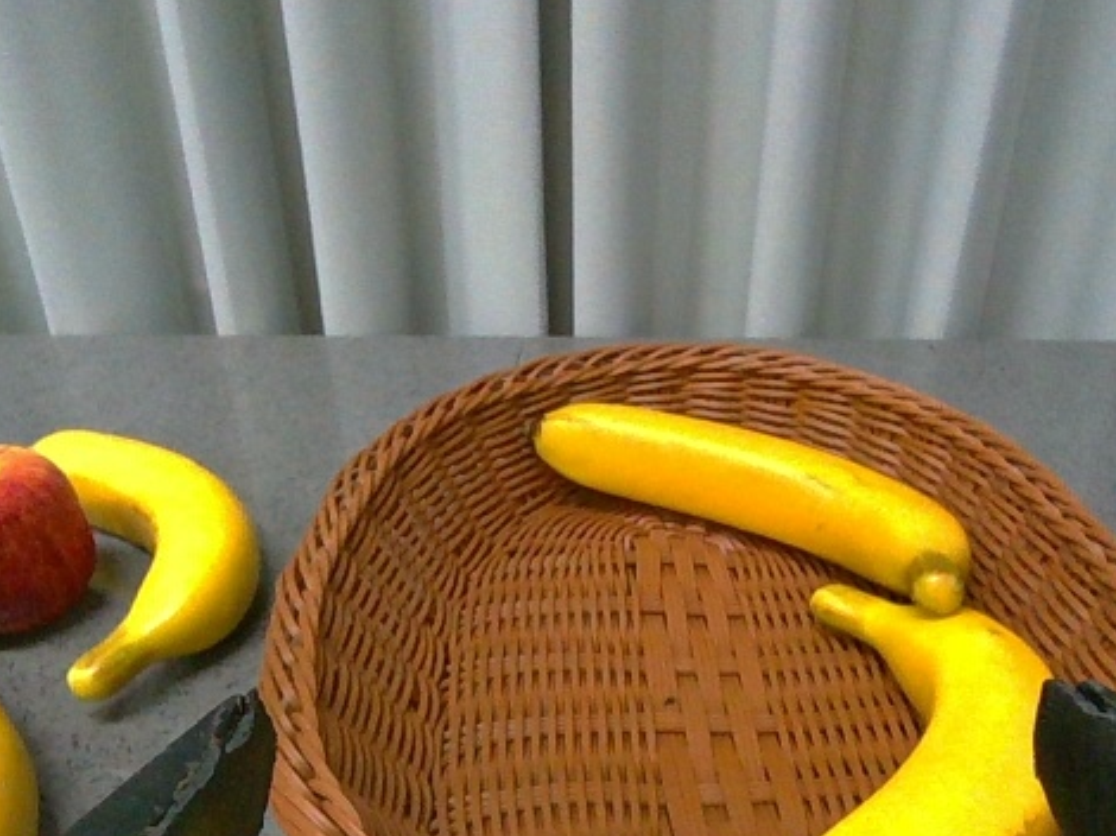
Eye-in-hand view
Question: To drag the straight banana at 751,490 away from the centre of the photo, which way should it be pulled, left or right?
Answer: Right

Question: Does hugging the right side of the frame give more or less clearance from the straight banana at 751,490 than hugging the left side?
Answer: Less

